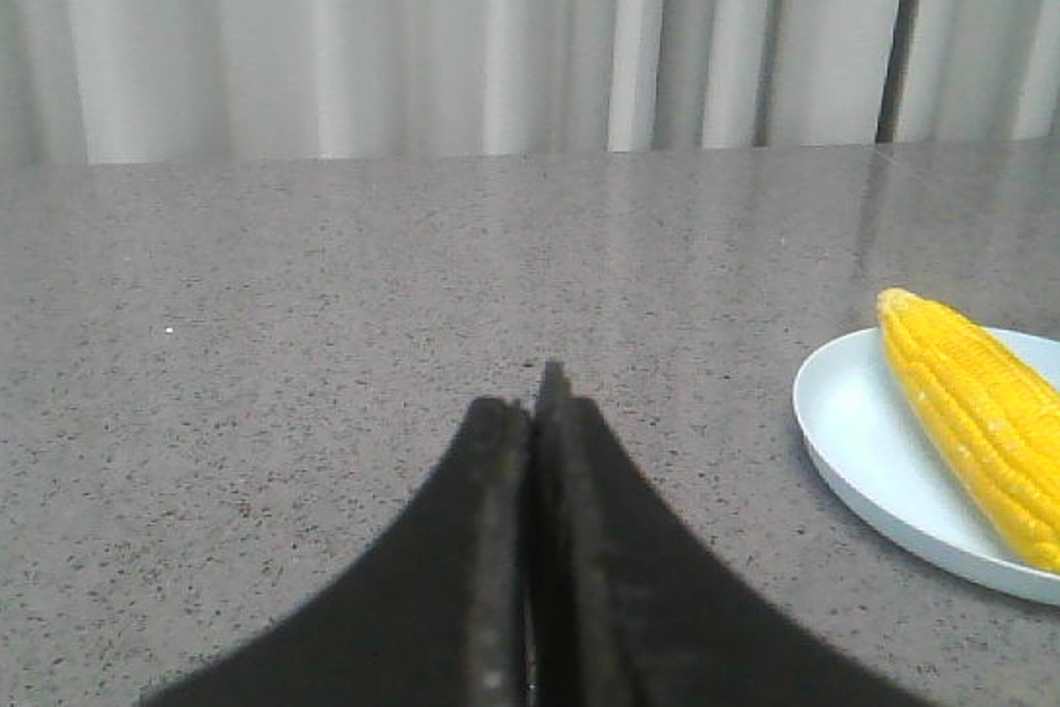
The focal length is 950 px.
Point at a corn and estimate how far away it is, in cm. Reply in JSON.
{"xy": [1055, 486], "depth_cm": 33.4}
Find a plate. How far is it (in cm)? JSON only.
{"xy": [870, 451], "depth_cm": 40.7}
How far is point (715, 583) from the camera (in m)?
0.077
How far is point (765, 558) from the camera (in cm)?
35.0
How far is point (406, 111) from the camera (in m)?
0.797
